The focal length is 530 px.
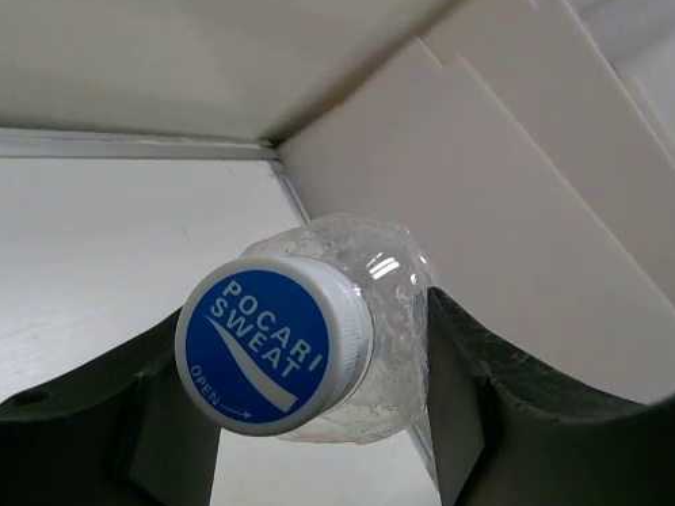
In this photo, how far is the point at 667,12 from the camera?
1519mm

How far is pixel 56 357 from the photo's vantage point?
53.4 cm

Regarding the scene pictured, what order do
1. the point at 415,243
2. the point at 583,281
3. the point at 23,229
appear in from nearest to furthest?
the point at 23,229
the point at 583,281
the point at 415,243

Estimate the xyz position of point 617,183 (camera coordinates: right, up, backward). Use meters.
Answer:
(0.430, 0.106, -0.798)

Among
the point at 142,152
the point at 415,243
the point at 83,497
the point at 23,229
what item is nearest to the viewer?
the point at 83,497

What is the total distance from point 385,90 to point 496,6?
229mm

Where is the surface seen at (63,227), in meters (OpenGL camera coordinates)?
(-0.314, 0.030, -0.609)

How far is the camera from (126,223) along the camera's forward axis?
0.677m

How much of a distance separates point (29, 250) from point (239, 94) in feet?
1.274

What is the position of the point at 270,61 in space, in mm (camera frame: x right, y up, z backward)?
(-99, 282, -775)

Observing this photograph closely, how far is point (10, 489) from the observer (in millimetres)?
56

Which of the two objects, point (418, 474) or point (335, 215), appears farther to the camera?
point (335, 215)

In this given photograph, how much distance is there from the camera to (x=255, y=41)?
0.708 m

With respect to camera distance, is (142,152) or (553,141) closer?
(142,152)

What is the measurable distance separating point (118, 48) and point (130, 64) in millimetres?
37

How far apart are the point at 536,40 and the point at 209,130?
0.550 m

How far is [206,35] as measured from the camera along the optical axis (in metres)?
0.649

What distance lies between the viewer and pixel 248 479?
62.9cm

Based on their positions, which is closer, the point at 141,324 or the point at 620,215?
the point at 141,324

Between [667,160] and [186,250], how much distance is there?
71.0 cm

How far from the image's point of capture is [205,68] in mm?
713

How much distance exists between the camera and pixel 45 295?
21.87 inches

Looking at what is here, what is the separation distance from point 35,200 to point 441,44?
2.199 feet
